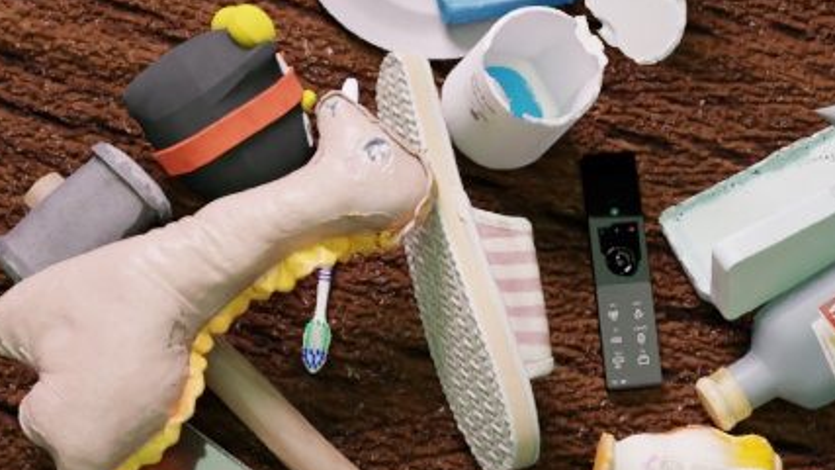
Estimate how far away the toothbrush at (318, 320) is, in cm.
109.6
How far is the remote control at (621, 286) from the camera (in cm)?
111.5
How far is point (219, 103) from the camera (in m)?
1.018
